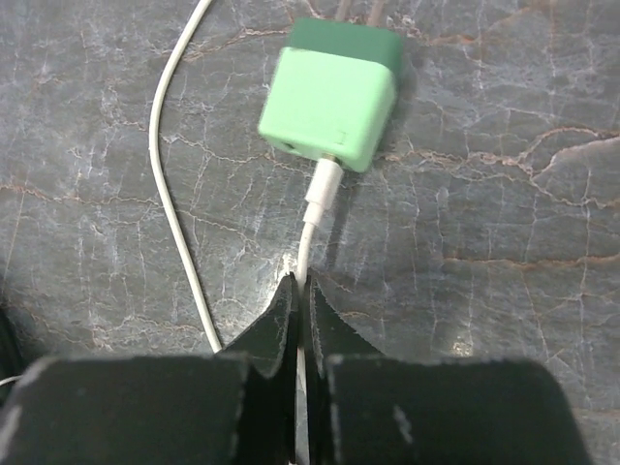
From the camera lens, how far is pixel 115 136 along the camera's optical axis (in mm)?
184

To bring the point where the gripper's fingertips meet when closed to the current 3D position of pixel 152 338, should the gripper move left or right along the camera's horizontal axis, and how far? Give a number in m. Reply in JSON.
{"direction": "left", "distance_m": 0.071}

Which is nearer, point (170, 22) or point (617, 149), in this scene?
point (617, 149)

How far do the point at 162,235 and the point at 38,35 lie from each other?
0.131m

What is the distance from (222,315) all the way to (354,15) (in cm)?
13.9

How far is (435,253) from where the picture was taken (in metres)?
0.146

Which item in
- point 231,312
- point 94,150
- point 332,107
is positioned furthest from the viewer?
point 94,150

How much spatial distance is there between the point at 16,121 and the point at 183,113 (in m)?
0.102

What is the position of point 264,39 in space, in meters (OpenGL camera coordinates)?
(-0.019, 0.085, -0.165)

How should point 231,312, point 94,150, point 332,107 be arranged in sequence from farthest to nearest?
1. point 94,150
2. point 231,312
3. point 332,107

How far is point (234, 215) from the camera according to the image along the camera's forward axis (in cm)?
16.7

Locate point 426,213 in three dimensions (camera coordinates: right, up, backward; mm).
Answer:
(46, 8, -147)

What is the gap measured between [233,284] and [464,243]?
0.317ft

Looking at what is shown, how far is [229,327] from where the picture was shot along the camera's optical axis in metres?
0.167

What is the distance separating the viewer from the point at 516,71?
0.458 ft

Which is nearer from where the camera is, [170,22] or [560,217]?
[560,217]

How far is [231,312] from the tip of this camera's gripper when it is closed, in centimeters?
3.9

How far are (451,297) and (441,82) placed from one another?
0.273 ft

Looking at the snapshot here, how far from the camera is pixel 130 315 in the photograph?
180 millimetres

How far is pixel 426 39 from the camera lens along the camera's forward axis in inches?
5.83

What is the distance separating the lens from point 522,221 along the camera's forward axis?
13.8 cm

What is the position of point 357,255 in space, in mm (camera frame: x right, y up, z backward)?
(20, -9, -153)

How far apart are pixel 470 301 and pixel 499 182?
0.046 meters

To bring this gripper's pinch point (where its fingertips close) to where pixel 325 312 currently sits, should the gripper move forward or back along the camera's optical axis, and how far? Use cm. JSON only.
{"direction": "back", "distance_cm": 4.4}

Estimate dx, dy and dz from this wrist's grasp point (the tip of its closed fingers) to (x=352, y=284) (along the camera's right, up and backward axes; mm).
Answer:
(20, 0, -5)

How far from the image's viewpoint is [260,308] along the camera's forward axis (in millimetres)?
163

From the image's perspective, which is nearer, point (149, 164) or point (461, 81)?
point (461, 81)
